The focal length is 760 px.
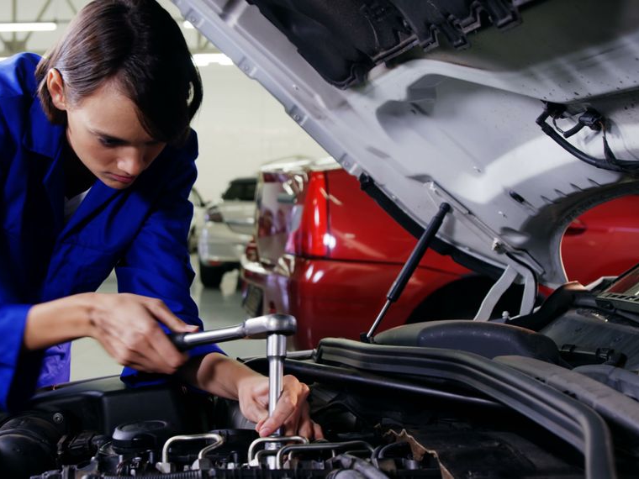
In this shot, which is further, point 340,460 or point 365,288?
point 365,288

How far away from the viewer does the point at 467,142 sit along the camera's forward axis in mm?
1626

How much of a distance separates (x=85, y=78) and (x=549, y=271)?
4.23 feet

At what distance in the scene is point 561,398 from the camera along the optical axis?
2.86 feet

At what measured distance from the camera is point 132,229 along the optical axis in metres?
1.51

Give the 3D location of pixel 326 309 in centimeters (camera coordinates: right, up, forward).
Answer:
(3, -28, 304)

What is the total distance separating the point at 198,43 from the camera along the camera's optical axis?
40.3 feet

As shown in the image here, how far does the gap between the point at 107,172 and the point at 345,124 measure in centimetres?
62

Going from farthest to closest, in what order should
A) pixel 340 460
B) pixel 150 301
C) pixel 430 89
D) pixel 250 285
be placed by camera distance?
1. pixel 250 285
2. pixel 430 89
3. pixel 150 301
4. pixel 340 460

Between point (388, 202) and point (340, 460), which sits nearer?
point (340, 460)

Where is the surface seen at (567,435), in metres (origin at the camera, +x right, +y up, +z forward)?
(0.26, -0.21, 0.82)

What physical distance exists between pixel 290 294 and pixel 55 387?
177 cm

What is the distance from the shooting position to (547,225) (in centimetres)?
182

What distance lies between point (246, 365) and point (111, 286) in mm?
6404

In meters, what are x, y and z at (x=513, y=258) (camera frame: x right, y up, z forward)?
(0.49, -0.05, 1.94)

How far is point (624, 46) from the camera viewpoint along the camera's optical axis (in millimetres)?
1078

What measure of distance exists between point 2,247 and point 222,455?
0.58 metres

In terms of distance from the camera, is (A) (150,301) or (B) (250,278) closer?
(A) (150,301)

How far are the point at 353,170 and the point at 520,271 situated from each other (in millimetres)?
504

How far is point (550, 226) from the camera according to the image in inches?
72.2

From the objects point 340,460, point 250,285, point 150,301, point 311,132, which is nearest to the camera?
point 340,460

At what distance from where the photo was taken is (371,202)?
3.15 metres

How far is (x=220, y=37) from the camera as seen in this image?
1611 mm
